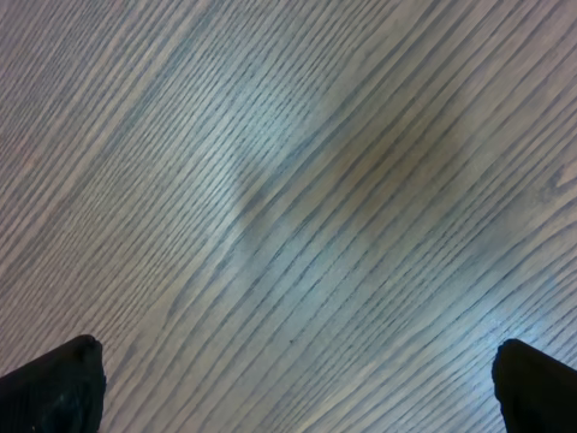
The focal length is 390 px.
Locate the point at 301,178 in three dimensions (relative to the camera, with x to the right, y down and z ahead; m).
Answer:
(0.007, -0.021, 0.219)

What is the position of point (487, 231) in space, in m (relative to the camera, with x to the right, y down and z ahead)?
(0.112, 0.008, 0.214)

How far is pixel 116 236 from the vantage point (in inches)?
9.40

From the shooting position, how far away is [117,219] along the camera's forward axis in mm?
236

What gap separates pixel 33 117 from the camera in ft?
0.748

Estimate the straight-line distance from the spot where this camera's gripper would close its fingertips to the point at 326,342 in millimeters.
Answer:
152

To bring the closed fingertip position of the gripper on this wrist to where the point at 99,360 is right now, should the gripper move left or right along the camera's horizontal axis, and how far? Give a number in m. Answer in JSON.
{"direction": "left", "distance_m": 0.049}

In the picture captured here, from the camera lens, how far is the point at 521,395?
82 millimetres

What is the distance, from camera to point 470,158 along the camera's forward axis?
0.679 feet

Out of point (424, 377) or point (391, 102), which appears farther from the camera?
point (424, 377)

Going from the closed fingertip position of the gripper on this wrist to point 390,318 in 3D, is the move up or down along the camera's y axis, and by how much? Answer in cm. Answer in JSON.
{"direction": "down", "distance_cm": 2.6}

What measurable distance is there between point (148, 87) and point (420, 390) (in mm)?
241

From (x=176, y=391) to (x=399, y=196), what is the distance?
18.9cm

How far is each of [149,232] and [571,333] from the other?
0.257 metres

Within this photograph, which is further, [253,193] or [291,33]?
[253,193]

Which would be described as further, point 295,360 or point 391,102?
point 295,360

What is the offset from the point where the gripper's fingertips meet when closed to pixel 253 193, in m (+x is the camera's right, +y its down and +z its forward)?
(-0.024, -0.048, 0.129)

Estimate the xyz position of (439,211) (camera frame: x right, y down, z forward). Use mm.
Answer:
(85, -3, 215)

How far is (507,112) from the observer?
0.200 metres

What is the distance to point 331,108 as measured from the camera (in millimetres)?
209

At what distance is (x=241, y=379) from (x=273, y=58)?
19.5cm

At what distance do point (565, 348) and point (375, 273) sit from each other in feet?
0.405

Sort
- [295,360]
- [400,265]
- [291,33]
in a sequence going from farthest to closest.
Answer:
[295,360]
[400,265]
[291,33]

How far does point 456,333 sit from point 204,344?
0.155 metres

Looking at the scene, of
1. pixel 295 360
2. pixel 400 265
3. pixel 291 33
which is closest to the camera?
pixel 291 33

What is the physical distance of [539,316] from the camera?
0.221m

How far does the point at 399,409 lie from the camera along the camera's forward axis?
244 mm
